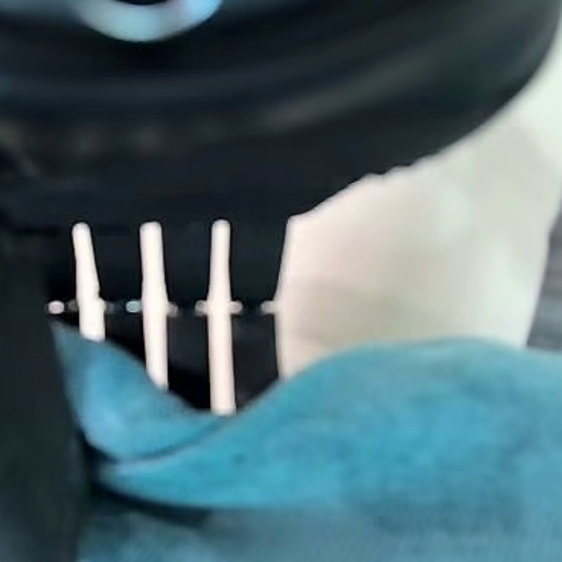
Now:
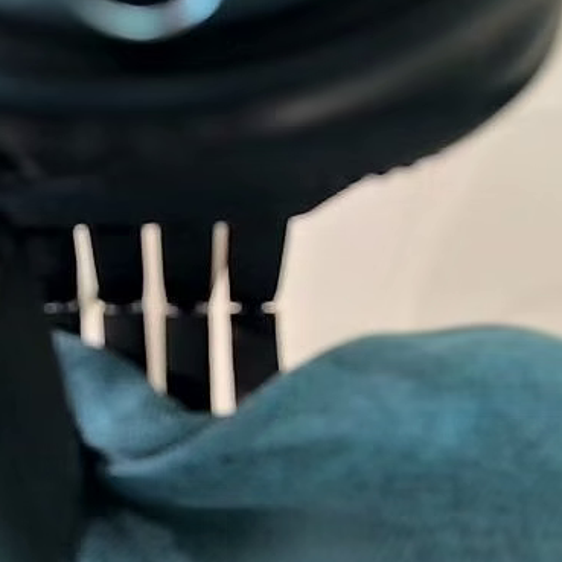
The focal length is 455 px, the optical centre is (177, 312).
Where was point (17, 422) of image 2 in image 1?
on the gripper
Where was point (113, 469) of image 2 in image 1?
moved
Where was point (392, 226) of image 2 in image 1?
hidden
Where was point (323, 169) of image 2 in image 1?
on the gripper
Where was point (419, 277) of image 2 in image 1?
hidden
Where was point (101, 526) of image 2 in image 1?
moved
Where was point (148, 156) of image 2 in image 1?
on the gripper
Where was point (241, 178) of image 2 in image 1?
on the gripper
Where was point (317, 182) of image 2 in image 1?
on the gripper
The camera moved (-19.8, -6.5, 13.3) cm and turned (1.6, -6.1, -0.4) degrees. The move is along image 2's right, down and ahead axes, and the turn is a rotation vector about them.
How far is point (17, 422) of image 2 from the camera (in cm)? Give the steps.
Match in image 1: it moves with the camera, so can't triangulate
Depth ≈ 7.1 cm
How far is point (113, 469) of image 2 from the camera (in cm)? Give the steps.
Match in image 1: it moved, so can't triangulate
Depth ≈ 9.3 cm
